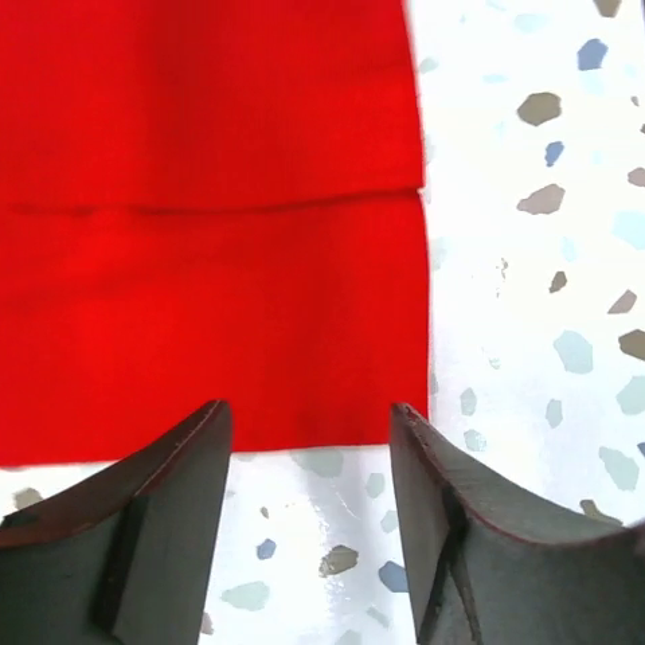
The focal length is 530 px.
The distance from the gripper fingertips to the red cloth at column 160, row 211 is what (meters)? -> ~0.134 m
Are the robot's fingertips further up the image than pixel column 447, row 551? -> yes
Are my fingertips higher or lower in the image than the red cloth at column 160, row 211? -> lower
